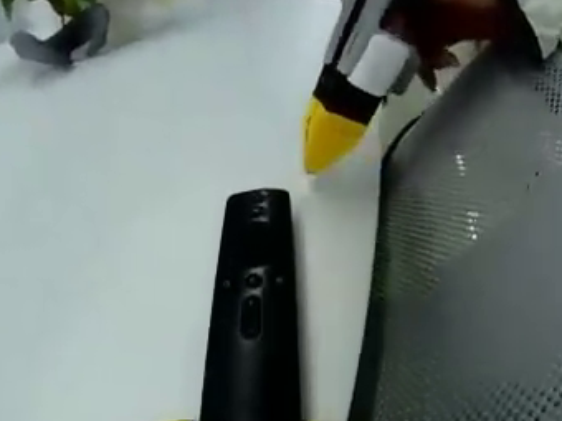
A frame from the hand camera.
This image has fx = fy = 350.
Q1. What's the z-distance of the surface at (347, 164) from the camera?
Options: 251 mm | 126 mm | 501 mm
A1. 251 mm

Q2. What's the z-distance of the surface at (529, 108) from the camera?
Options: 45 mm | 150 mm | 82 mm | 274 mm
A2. 150 mm

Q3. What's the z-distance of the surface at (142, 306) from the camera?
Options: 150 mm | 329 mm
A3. 150 mm

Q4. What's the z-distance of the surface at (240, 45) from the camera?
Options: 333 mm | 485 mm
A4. 485 mm

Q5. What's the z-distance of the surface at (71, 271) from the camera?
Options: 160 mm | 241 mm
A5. 160 mm

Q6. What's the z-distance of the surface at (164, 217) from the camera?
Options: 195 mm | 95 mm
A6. 195 mm

